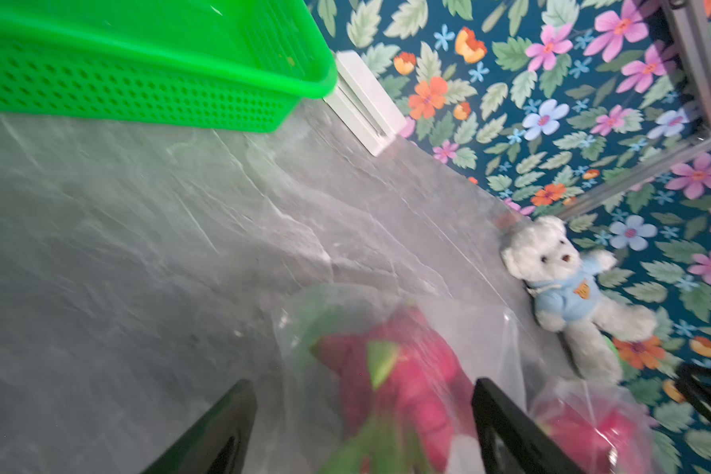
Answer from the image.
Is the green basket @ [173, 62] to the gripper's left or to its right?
left

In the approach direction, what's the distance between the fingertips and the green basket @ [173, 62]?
about 6.3 inches

